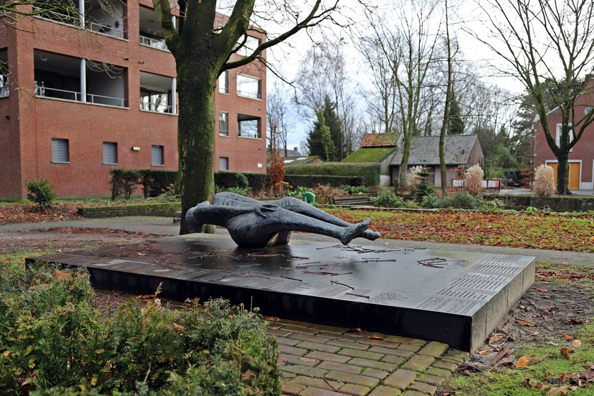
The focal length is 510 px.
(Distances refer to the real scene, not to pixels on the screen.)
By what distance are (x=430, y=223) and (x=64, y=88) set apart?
25527 millimetres

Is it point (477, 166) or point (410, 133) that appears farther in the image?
point (410, 133)

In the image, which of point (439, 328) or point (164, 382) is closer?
point (164, 382)

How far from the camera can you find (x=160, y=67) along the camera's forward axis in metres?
30.6

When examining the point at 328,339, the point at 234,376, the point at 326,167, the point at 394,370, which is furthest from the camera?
the point at 326,167

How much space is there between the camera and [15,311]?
307 centimetres

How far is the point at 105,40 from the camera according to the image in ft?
88.9

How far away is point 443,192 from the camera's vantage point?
23734 mm

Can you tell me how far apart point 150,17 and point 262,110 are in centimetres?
1118

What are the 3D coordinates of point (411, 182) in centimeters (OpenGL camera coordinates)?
(605, 82, -2683)

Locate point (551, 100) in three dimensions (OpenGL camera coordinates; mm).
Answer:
(13497, 5197, -26891)

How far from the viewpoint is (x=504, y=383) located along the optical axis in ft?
10.9

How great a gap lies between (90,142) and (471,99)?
41.4 metres

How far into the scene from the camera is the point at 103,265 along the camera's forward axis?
6.09 meters

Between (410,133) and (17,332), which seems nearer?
(17,332)

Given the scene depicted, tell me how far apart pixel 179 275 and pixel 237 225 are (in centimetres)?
158

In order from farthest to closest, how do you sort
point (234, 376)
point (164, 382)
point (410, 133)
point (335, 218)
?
point (410, 133), point (335, 218), point (164, 382), point (234, 376)

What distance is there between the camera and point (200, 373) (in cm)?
210

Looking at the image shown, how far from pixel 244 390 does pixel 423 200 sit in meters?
20.1

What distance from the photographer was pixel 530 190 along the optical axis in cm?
3859

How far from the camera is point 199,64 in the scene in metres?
10.6

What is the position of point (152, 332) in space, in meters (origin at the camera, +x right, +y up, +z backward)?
(-0.78, -0.73, -2.75)

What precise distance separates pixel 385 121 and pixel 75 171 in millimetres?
33571
